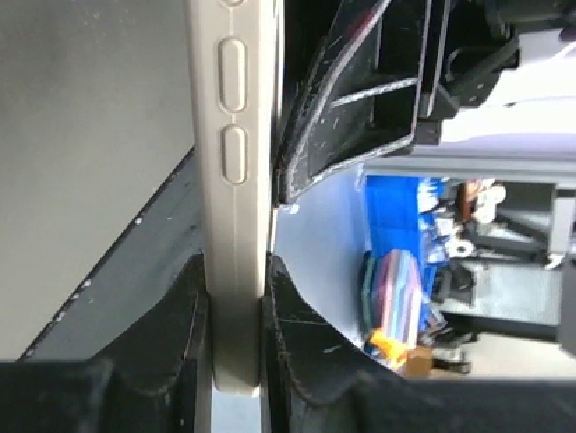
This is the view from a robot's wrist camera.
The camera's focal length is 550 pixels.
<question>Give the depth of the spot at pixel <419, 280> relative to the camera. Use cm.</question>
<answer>87.6 centimetres</answer>
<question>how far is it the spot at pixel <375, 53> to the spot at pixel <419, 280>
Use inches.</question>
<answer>28.7 inches</answer>
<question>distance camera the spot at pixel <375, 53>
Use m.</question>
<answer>0.184 metres</answer>
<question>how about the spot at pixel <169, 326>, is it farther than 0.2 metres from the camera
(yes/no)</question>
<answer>No</answer>
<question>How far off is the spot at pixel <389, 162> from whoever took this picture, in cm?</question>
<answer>85.6 centimetres</answer>
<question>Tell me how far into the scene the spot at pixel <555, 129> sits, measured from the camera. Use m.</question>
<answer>0.419 metres</answer>
